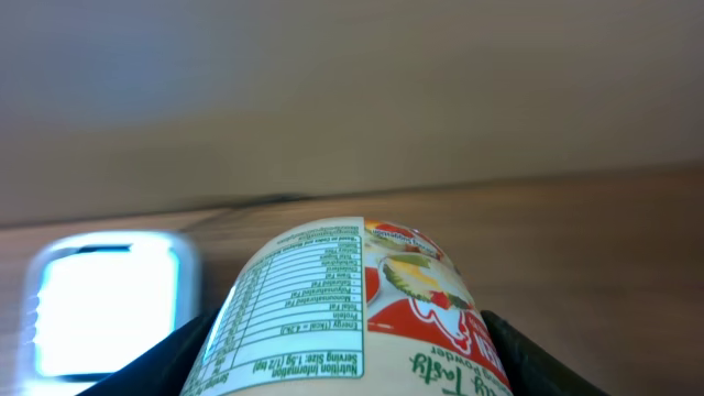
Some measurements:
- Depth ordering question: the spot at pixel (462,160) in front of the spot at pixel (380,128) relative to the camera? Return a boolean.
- false
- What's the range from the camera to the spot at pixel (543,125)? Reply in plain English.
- Somewhere near 11.6 inches.
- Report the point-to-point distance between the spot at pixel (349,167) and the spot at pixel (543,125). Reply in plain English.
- roughly 6.6 inches
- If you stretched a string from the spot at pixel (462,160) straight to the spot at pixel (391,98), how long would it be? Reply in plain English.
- The distance is about 4.6 inches.
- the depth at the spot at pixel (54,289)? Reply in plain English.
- Its depth is about 9.1 inches.
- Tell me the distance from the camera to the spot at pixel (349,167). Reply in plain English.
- Around 12.6 inches.
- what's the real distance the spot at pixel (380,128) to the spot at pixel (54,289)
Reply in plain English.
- They're about 9.8 inches apart.
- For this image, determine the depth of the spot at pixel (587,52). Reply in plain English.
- I'd say 8.9 inches.
